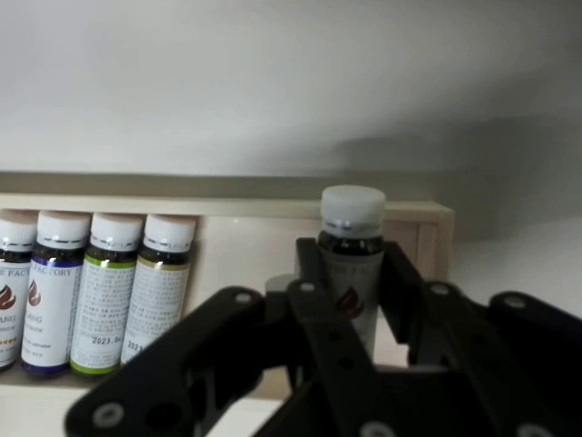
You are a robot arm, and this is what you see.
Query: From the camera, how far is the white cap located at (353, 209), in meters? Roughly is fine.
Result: The white cap located at (353, 209) has a depth from the camera of 0.16 m.
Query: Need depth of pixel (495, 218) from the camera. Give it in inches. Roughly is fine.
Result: Looking through the camera, pixel (495, 218) is about 8 in away.
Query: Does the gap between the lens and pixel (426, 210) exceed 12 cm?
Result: yes
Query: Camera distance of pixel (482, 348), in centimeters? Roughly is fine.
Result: Looking through the camera, pixel (482, 348) is about 10 cm away.
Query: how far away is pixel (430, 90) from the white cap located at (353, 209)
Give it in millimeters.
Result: As the crow flies, the white cap located at (353, 209) to pixel (430, 90) is 79 mm.
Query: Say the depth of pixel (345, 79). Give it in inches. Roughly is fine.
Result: Looking through the camera, pixel (345, 79) is about 8 in away.
